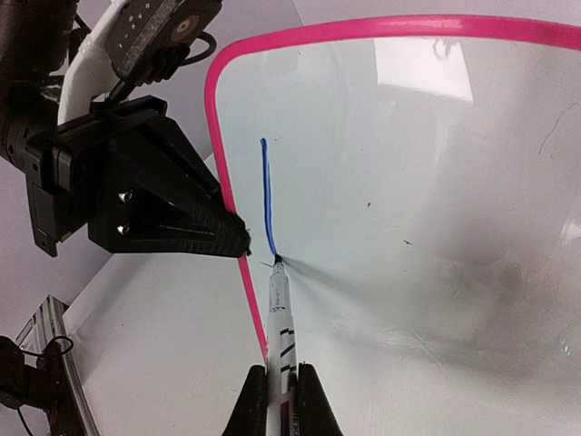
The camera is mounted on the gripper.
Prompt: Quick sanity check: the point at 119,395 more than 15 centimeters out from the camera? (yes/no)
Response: yes

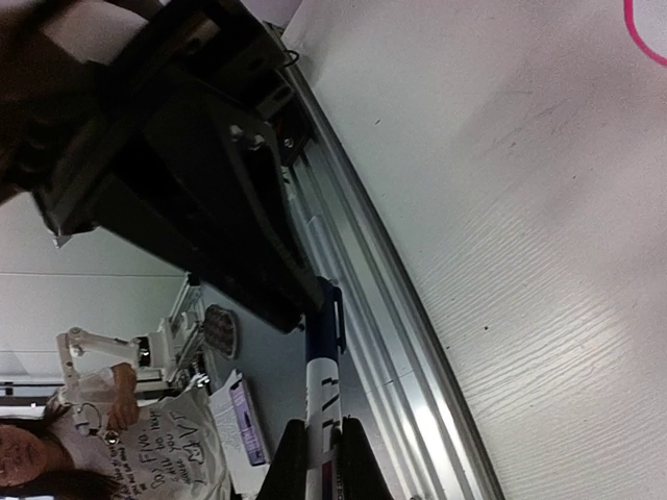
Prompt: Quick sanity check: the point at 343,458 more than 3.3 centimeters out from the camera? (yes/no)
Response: yes

